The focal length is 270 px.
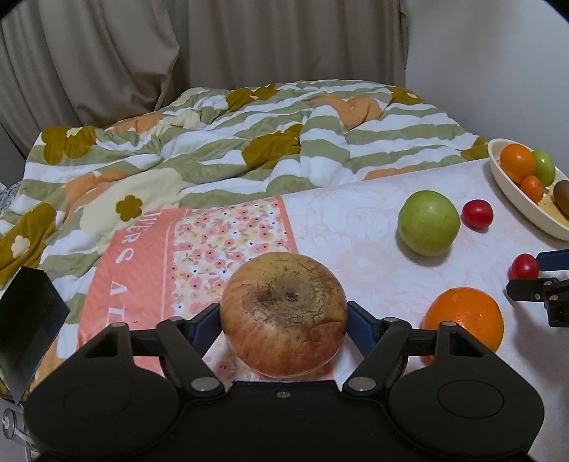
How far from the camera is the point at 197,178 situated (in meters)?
0.60

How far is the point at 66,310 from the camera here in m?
0.41

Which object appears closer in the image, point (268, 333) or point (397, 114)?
point (268, 333)

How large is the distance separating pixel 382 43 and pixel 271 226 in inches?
55.43

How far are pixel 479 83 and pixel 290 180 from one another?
2.964ft

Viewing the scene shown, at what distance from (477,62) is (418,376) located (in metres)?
1.16

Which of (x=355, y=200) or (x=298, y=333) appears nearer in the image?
(x=298, y=333)

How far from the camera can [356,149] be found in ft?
2.20

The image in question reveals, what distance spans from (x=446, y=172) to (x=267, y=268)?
0.28m

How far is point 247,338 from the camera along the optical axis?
119 mm

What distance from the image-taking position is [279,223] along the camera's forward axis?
24.1 cm

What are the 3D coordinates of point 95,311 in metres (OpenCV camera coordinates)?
(-0.160, 0.054, 0.179)

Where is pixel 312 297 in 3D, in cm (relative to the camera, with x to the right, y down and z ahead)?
(1.4, 2.4, 12.9)

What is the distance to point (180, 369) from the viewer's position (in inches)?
2.67

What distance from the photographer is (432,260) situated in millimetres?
203

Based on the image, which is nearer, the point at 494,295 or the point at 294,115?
the point at 494,295

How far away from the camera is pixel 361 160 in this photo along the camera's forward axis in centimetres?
62.8
